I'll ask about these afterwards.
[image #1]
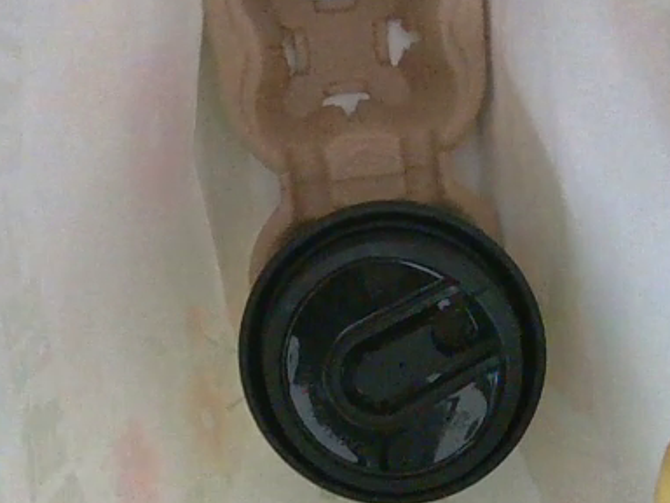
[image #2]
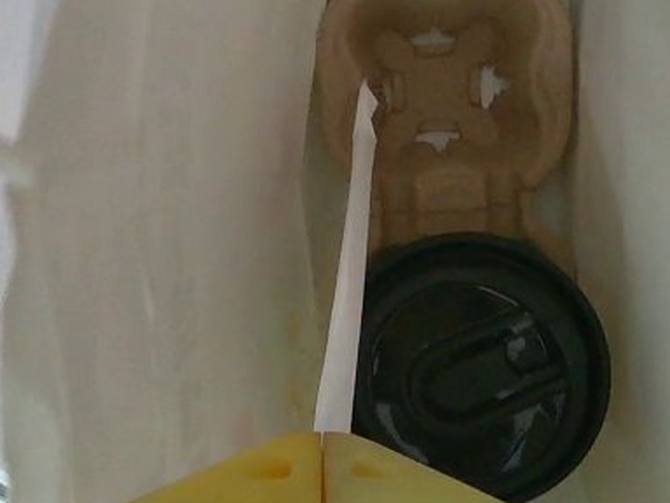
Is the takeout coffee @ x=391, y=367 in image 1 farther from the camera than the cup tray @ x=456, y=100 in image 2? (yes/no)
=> No.
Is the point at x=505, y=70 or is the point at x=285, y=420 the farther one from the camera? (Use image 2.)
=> The point at x=505, y=70.
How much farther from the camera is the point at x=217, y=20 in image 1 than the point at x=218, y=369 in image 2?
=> 6.0 centimeters.
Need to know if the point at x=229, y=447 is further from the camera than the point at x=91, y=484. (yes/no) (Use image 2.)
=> Yes.
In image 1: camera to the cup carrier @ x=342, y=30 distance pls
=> 30.2 centimeters.
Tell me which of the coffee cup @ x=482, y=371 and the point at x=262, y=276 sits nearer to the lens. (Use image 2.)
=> The coffee cup @ x=482, y=371.
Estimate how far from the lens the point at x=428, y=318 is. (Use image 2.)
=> 21.5 centimeters.
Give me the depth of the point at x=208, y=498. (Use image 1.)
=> 22.7 centimeters.
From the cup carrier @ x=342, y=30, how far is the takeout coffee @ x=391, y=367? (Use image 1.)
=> 17.2 centimeters.
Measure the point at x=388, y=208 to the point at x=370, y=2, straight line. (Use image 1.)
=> 14.1 centimeters.
